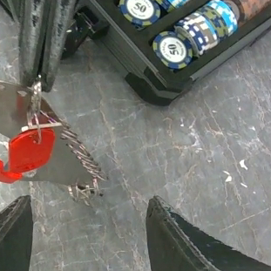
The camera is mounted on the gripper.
1. Say the depth of the spot at pixel (264, 179).
Roughly 16.0 in.
2. Any idea how far the spot at pixel (70, 57) is from the spot at pixel (199, 119)?
~5.9 in
3. Need to know how much deeper the spot at pixel (199, 119) is than the spot at pixel (172, 259).
My estimate is 12.2 in.
4. Please report the distance between the lens and the spot at pixel (263, 64).
Close to 18.4 in.
5. Where along the depth axis is the spot at pixel (188, 152), counting from the camera?
Roughly 15.4 in from the viewpoint.
6. How far from the camera would you say the spot at pixel (70, 57) is?
Depth: 15.3 in.
7. I want to know how far the spot at pixel (226, 112) is from the camera.
Somewhere near 16.7 in.
